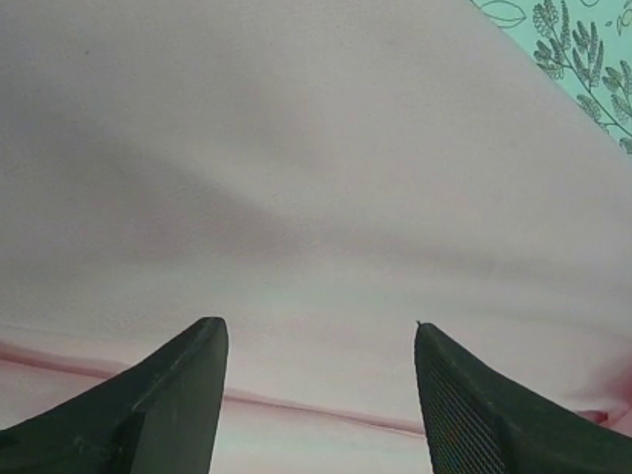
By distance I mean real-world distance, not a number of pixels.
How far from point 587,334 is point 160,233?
236 millimetres

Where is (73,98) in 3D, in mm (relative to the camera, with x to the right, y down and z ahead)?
(-61, -35, 151)

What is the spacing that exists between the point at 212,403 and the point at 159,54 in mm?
89

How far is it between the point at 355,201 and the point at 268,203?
3.2cm

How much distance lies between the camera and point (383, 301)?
0.757 ft

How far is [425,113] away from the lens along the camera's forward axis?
20.3 cm

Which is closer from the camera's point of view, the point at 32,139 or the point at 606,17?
the point at 32,139

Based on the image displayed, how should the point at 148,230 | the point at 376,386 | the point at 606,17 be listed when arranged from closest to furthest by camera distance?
the point at 148,230, the point at 606,17, the point at 376,386

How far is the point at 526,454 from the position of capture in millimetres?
68

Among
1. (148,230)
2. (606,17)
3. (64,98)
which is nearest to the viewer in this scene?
(64,98)

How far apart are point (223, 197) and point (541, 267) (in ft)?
0.521

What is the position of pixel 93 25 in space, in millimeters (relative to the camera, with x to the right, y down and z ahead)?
(-54, -51, 147)

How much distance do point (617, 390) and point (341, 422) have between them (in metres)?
0.202

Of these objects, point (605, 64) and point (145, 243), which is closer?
point (145, 243)

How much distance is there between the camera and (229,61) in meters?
0.166

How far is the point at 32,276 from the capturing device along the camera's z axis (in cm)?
16.5

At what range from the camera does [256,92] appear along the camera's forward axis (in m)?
0.173

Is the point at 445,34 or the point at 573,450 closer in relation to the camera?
the point at 573,450

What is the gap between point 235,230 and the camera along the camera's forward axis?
189mm

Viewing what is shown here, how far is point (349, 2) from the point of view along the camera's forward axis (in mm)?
174

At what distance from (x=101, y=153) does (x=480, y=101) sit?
0.423ft

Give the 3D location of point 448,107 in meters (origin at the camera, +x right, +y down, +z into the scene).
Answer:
(0.045, -0.044, 0.206)

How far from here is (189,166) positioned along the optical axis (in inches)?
6.80
